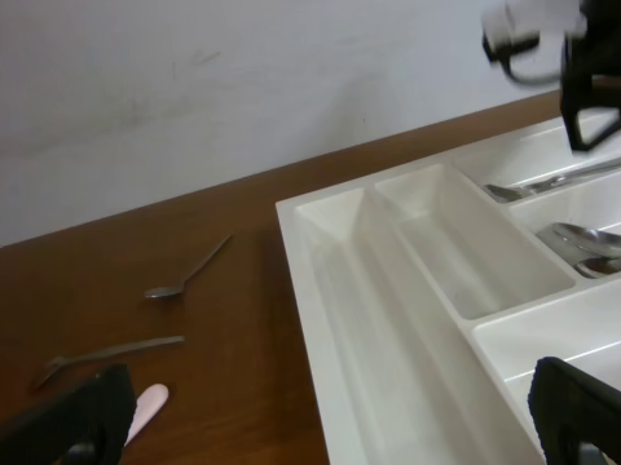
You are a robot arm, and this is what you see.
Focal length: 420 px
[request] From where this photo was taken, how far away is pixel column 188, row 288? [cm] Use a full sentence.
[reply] The scene depth at pixel column 188, row 288 is 43.0 centimeters.
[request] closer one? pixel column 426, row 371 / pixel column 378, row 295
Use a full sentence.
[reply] Checking pixel column 426, row 371 against pixel column 378, row 295, the one with less depth is pixel column 426, row 371.
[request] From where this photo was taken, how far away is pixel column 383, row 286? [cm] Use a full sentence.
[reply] Looking through the camera, pixel column 383, row 286 is about 35.6 centimeters away.
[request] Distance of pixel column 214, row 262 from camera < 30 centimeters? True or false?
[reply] False.
